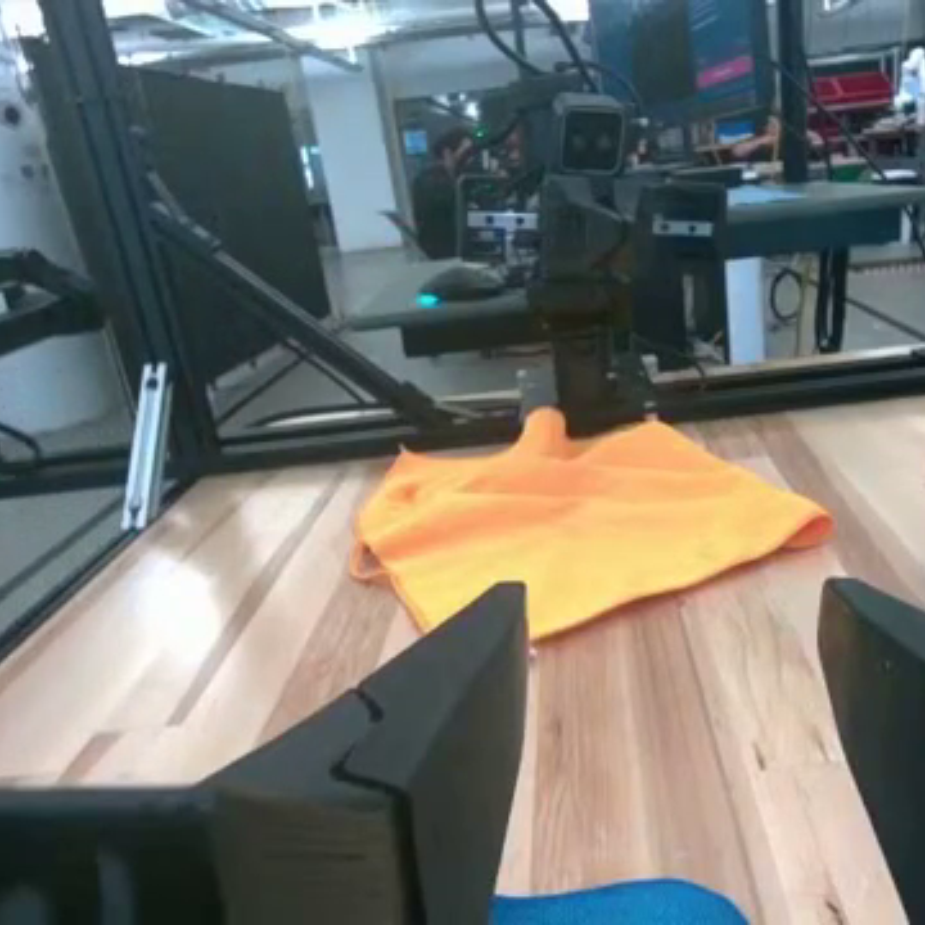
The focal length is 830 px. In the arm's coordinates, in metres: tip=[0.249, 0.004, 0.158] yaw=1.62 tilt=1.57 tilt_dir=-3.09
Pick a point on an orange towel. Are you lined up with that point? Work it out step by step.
Orange towel: pixel (610, 517)
Spot straight below the gripper: below the image
Error right in the image ≈ -0.009 m
Error up in the image ≈ 0.399 m
Image right, in the arm's axes = (cos(yaw), sin(yaw)) = (cos(1.62), sin(1.62)) = (-0.049, 0.999)
Image up, in the arm's axes = (-sin(yaw), cos(yaw)) = (-0.999, -0.049)
Move = error right · image right + error up · image up = -0.009 · (-0.049, 0.999) + 0.399 · (-0.999, -0.049) = (-0.398, -0.029) m
Goal = tip + move = (0.249, 0.004) + (-0.398, -0.029) = (-0.149, -0.025) m
Distance to move = √((-0.398)² + (-0.029)²) = 0.399 m
Lined up (within 0.02 m)? 0.399 ≥ 0.02, so no
